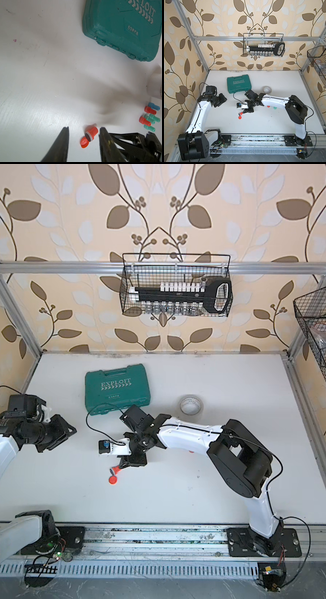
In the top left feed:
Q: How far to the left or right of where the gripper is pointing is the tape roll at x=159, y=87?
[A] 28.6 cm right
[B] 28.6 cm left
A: [A]
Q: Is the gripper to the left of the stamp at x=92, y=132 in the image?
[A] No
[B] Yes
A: [B]
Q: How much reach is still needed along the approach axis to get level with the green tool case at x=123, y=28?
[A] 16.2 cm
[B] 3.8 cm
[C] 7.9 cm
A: [A]
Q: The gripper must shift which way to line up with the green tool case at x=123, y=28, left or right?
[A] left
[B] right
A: [B]
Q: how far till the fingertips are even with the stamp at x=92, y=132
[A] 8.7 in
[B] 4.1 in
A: [B]
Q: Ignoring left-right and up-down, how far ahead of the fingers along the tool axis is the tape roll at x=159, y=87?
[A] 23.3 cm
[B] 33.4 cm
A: [A]
